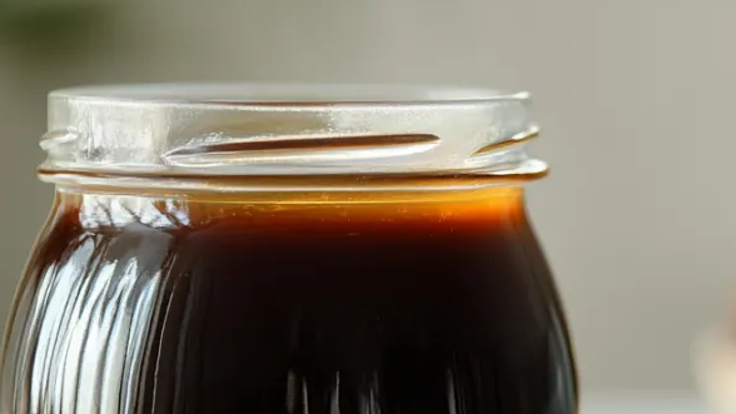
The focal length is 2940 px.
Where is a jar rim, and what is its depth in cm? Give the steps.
Location: (289, 133)
Endpoints: (45, 136), (537, 133)
Span in pixels = √((537 − 45)² + (136 − 133)²) = 492 px
Real span ≈ 7.1 cm
Depth = focal length × real span ÷ span in pixels = 2940 × 7.1 ÷ 492 = 42.4 cm
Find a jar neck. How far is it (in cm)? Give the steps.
Location: (301, 208)
Endpoints: (61, 208), (522, 208)
Span in pixels = 522 − 61 = 461 px
Real span ≈ 6.6 cm
Depth = focal length × real span ÷ span in pixels = 2940 × 6.6 ÷ 461 = 42.1 cm
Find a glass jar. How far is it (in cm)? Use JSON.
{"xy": [284, 374], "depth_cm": 41.1}
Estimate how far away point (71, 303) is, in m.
0.43
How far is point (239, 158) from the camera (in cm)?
41.8
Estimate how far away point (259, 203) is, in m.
0.42
